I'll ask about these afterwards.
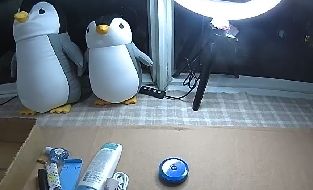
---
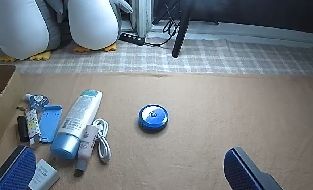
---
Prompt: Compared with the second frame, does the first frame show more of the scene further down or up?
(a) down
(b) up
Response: b

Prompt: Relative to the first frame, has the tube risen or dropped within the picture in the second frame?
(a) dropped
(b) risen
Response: b

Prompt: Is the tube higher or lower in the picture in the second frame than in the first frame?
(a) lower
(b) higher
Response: b

